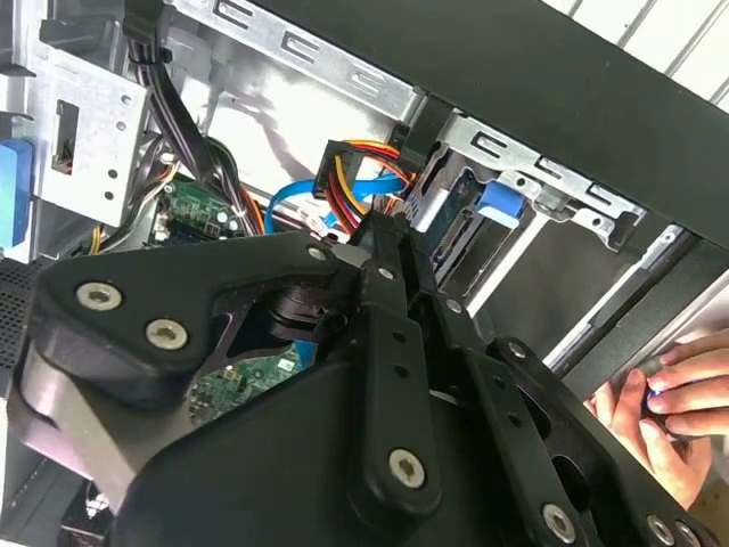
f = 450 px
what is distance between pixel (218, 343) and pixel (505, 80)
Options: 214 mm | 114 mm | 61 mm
114 mm
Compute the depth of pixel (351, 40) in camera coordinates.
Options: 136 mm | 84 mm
136 mm
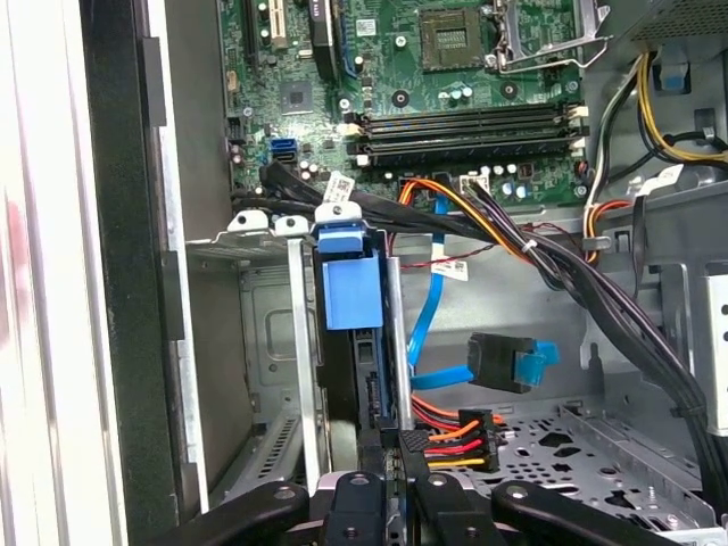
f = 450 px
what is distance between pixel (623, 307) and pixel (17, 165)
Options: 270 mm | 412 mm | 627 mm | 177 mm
412 mm
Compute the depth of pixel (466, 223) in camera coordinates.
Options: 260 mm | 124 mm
260 mm
